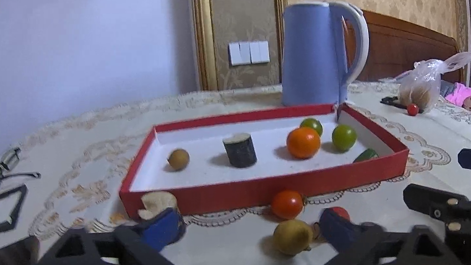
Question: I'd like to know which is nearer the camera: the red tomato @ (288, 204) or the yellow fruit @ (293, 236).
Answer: the yellow fruit

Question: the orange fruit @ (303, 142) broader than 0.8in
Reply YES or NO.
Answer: YES

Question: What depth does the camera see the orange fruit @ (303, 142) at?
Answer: about 11.4in

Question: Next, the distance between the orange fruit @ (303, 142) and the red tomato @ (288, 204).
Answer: about 4.4in

